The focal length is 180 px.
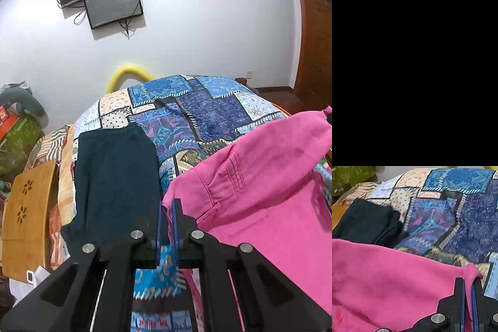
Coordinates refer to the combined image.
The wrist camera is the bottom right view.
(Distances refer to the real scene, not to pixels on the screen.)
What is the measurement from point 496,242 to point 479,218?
4.23 inches

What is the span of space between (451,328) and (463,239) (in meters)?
0.408

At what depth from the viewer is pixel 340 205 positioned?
99.2 centimetres

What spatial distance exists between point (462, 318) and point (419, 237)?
395 millimetres

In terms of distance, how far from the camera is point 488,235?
17.28 inches

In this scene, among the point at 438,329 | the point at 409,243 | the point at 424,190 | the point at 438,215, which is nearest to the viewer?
the point at 438,329

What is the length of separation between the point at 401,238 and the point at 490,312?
0.485 m

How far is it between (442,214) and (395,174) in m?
1.308

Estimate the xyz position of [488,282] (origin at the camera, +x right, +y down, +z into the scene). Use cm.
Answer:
(15.4, 7.4, 34.8)

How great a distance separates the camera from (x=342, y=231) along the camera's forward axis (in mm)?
520

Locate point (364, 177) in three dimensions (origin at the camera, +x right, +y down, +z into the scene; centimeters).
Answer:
(-53.5, -68.6, 161.7)

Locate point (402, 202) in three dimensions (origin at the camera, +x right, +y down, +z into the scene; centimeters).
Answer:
(-5.2, -17.3, 65.2)

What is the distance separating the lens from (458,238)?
46.2cm

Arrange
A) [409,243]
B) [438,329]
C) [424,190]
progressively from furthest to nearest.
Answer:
[424,190] → [409,243] → [438,329]

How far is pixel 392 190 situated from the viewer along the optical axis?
0.699 metres

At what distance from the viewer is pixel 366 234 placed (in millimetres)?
465

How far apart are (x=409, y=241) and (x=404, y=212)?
0.206 metres

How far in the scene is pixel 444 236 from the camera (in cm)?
47.7

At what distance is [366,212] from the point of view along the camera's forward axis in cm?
52.4

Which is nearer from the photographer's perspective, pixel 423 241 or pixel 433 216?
pixel 423 241

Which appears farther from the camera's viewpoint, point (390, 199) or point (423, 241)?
point (390, 199)

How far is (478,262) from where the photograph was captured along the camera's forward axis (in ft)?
1.322
